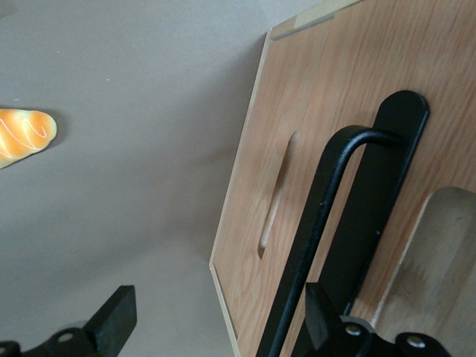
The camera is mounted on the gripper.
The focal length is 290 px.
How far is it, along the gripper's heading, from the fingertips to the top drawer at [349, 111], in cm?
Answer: I'd say 3.4cm.
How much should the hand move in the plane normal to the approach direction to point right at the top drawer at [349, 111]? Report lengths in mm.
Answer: You'd move 82mm to the right and 93mm up.
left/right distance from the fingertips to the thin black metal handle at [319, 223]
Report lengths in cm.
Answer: Close to 5.0cm to the right.
